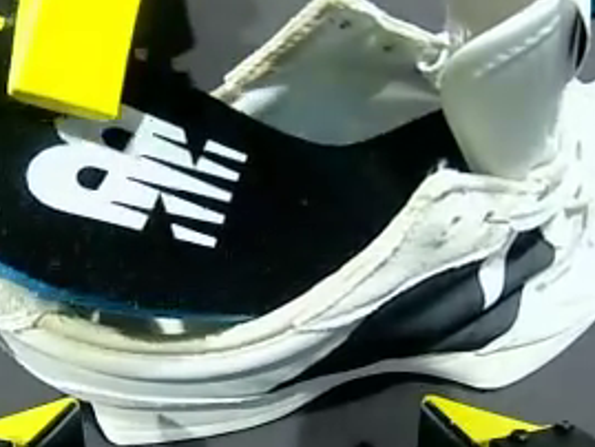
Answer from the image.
In three-dimensional space, how far apart are the surface at <244, 339> and the surface at <257, 34>? (Unit: cm) Roughly is fine.
roughly 25 centimeters
The surface at <518, 105> — depth? (Unit: cm) Roughly is fine.
Maybe 8 centimeters.
hey which is further back, the surface at <257, 34> or the surface at <390, 412>
The surface at <257, 34> is the farther one.
please estimate depth for the surface at <416, 237>
(Unit: cm) Roughly is fine.
About 9 centimeters.
What distance is the surface at <244, 339> from the camera at? (Unit: cm) Roughly is fine.
10 centimeters, roughly.
How far away from the viewer does the surface at <392, 100> sit? (Unit: cm) Roughly is fine.
Depth: 15 centimeters.
Guess how far the surface at <525, 138> is from the lens. (Unit: cm) Roughly is fine.
9 centimeters.
If you stretched a string from the surface at <416, 237> straight to the surface at <518, 105>, how long would it be? (Unit: cm) Roughly is fine.
I get 3 centimeters.
